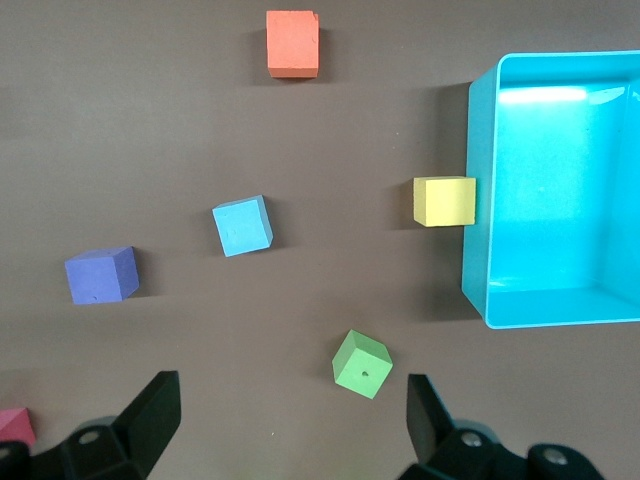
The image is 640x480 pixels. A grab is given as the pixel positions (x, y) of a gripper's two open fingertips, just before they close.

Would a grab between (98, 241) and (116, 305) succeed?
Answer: Yes

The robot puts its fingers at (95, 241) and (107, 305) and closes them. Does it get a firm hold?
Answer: Yes

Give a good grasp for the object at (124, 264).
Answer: [[80, 250], [131, 298]]

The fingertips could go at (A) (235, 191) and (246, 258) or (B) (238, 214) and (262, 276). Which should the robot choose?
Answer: A

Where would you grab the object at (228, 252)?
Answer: [[216, 231], [273, 217]]

